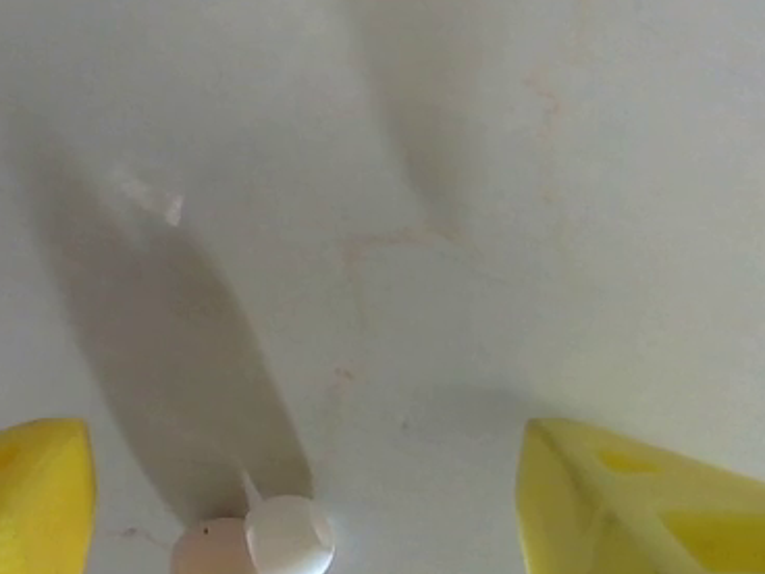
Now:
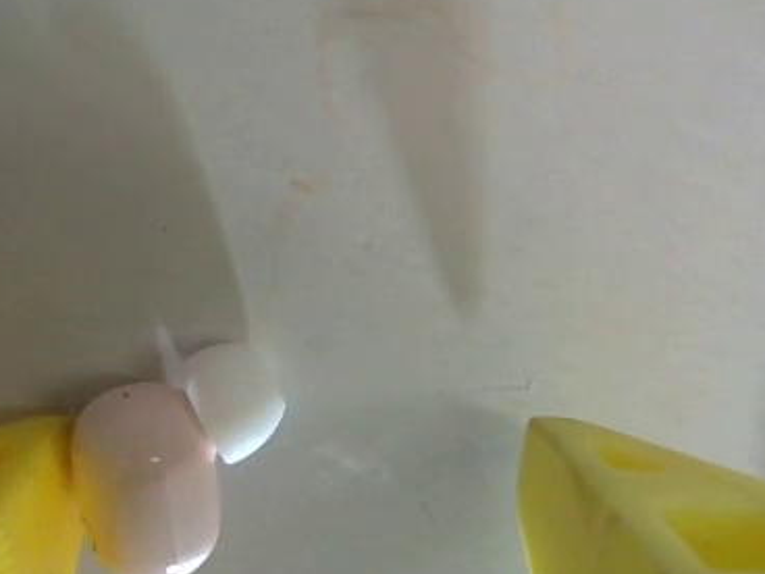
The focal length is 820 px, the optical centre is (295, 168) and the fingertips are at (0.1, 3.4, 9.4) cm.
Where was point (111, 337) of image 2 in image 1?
[207, 476]
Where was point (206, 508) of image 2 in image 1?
out of view
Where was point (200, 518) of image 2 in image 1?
out of view
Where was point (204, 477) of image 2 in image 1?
out of view
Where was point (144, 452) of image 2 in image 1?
out of view
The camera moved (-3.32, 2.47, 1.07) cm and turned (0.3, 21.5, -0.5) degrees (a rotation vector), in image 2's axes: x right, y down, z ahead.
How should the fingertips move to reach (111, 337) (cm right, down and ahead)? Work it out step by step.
Match in image 1: (207, 476)
Lens distortion: small
Corrected for the turn = (207, 476) rotated by (-0.3, -21.5, 0.5) degrees = (-138, 517)
Shift in x = -138 - 111 = -249 px
Pixels from centre = -138 - 295 = -433 px
Depth = (focal length * move right - pixels from centre * move ahead) / shift = (820 * (-3.32) - (-433) * 1.07) / (-249) = (-2722.4 - (-463.31)) / (-249) = -2259.09 / (-249) = 9.1 cm
Right of the camera = (x - centre x) * depth / focal length = (111 - 295) * 9.1 / 820 = -2.0 cm
Down from the camera = (y - centre y) * depth / focal length = (337 - 168) * 9.1 / 820 = 1.9 cm
From the fingertips = (right, down, depth) - fingertips = (-2.0, 1.9, 9.1) - (0.1, 3.4, 9.4) = (-2.1, -1.5, -0.3) cm
Between the fingers? maybe
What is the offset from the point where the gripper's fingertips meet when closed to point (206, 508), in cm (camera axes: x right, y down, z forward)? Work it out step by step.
Match in image 1: out of view, so can't triangulate
Estimated depth: about 8.8 cm
Right of the camera = (x - centre x) * depth / focal length = (206 - 295) * 8.8 / 820 = -1.0 cm
Down from the camera = (y - centre y) * depth / focal length = (508 - 168) * 8.8 / 820 = 3.6 cm
From the fingertips = (right, down, depth) - fingertips = (-1.0, 3.6, 8.8) - (0.1, 3.4, 9.4) = (-1.1, 0.2, -0.6) cm
Between the fingers? yes
